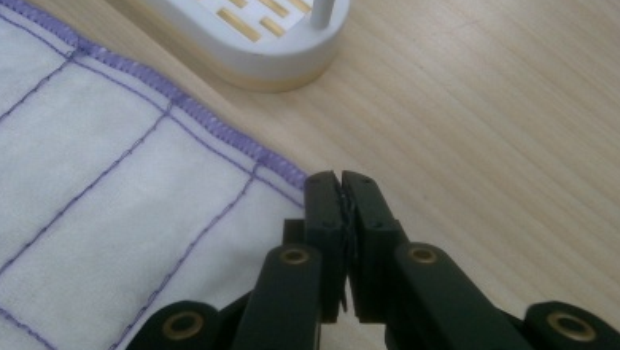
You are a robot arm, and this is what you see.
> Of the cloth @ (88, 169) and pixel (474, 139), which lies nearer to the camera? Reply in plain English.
For the cloth @ (88, 169) versus pixel (474, 139), closer to the camera is the cloth @ (88, 169).
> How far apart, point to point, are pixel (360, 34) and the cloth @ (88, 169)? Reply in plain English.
Pixel (360, 34) and the cloth @ (88, 169) sit about 13.2 centimeters from each other.
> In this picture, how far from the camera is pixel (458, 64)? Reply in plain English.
Pixel (458, 64) appears at a camera distance of 16.9 centimeters.
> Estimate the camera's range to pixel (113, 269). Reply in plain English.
The distance from the camera to pixel (113, 269) is 11.9 centimeters.
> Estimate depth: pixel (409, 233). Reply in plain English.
Measured from the camera, pixel (409, 233) is 13.8 centimeters away.
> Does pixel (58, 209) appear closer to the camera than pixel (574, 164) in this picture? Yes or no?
yes
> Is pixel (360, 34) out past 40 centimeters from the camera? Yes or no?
no
